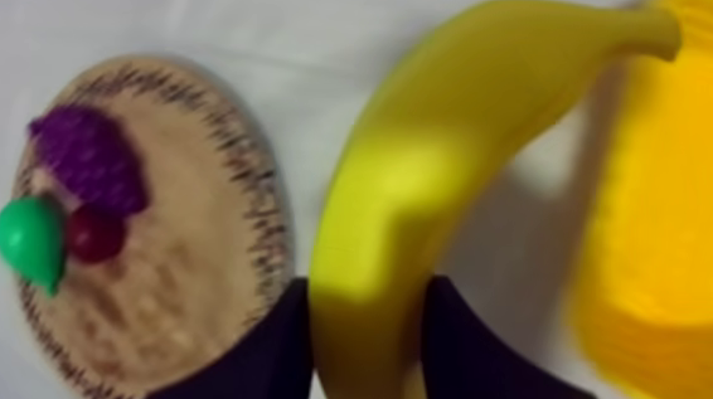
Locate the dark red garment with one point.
Dark red garment not visible.
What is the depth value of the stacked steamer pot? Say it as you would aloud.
No stacked steamer pot visible.
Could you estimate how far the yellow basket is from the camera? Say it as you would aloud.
Twenty-six centimetres.
